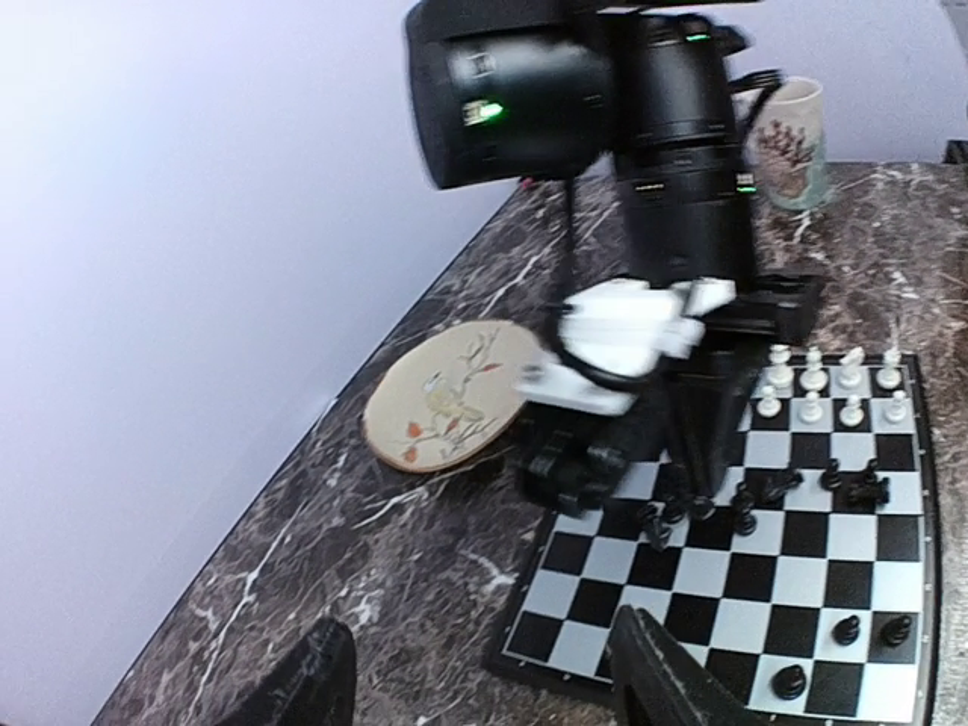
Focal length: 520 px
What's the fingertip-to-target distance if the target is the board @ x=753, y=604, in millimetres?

244 mm

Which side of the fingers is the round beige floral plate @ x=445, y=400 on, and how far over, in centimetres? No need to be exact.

3 cm left

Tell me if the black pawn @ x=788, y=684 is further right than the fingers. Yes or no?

Yes

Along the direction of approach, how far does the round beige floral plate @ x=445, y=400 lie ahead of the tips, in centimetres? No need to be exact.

41 cm

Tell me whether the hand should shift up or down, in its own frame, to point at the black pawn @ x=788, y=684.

Down

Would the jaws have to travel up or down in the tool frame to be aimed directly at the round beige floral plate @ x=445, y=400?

Down

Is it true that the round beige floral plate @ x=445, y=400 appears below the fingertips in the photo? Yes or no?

No

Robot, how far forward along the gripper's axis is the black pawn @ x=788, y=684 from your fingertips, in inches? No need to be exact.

2 in

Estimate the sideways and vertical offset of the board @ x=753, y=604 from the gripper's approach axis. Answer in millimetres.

163 mm right and 144 mm down

